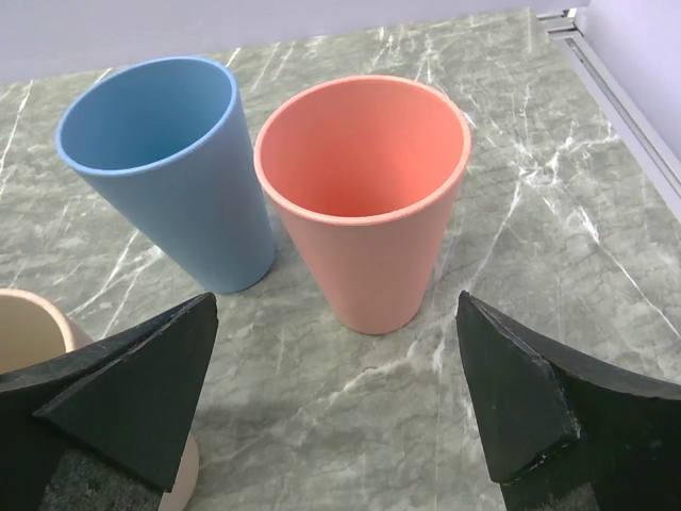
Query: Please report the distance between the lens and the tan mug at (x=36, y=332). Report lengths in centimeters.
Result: 16.1 cm.
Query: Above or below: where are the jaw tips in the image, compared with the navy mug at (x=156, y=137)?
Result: Below.
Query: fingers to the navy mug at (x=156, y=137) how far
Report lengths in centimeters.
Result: 16.6 cm.
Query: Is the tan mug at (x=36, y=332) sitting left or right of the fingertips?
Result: Left.
